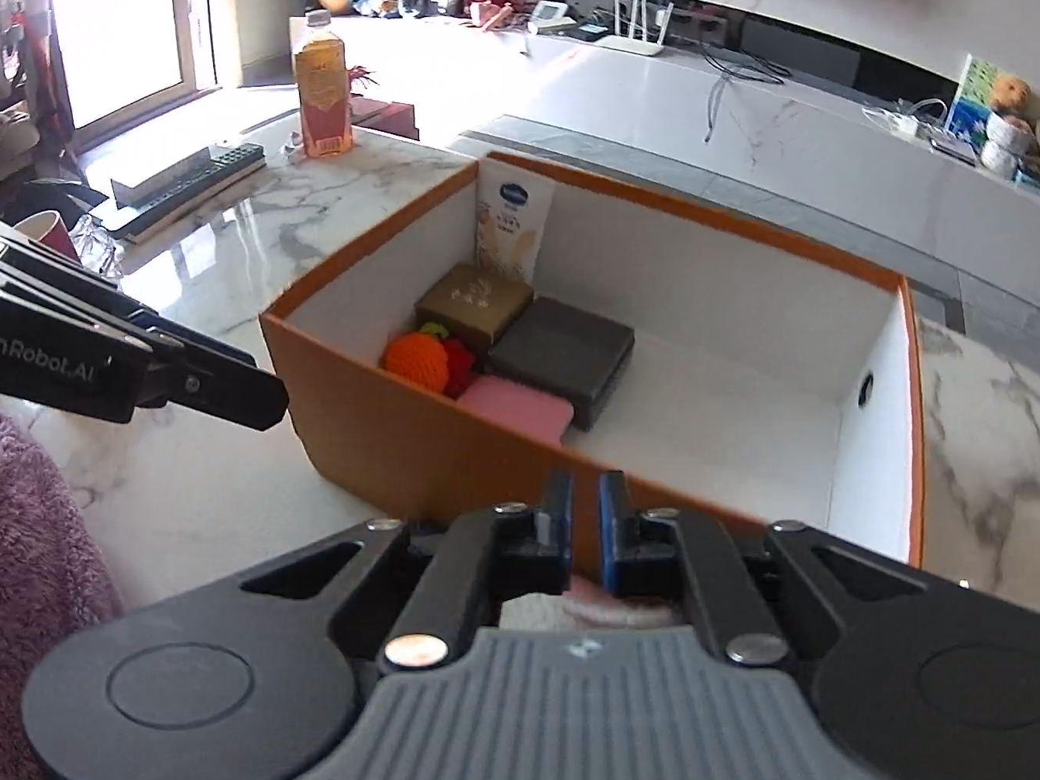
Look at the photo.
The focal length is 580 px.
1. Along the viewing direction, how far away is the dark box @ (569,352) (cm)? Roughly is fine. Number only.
36
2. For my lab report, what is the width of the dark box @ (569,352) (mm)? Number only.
77
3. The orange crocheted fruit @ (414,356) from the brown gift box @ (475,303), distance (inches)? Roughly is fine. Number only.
2
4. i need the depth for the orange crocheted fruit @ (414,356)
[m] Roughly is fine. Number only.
0.34
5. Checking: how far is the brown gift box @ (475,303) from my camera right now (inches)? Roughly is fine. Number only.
15
